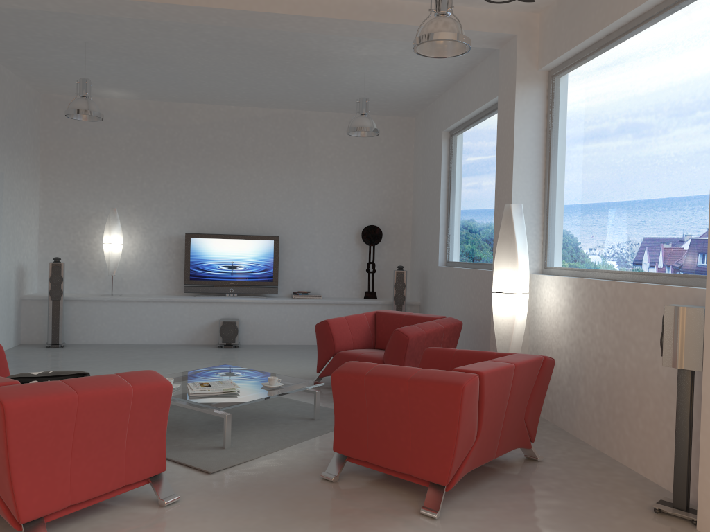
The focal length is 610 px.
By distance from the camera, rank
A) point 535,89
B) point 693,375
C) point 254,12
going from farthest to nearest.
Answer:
point 535,89 > point 254,12 > point 693,375

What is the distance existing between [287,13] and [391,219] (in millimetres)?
4902

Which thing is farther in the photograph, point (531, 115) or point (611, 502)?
point (531, 115)

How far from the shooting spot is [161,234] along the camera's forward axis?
9098mm

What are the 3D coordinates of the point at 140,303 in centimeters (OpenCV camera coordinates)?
(-297, 52, 850)

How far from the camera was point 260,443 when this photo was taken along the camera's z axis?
425 centimetres

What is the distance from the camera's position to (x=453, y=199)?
318 inches

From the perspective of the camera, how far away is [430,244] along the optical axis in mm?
8641

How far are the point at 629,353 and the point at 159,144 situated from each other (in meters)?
7.27

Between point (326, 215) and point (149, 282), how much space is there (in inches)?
111

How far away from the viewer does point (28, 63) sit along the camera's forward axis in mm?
7331

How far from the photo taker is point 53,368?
6.70 metres

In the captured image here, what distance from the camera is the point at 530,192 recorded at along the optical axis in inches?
215

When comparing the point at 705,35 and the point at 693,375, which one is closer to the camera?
the point at 693,375

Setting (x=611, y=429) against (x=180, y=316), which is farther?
(x=180, y=316)

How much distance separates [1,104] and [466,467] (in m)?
7.07

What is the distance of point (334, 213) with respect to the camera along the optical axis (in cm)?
950

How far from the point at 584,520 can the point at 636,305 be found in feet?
4.80

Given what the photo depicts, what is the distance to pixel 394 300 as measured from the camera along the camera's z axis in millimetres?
8735

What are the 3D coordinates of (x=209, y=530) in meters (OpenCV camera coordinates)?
(-0.70, 1.26, 2.93)

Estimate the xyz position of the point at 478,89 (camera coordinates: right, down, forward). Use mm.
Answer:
(1385, -1982, 6880)

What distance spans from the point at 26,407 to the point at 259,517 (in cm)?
123

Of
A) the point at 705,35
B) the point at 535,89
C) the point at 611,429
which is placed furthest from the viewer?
the point at 535,89
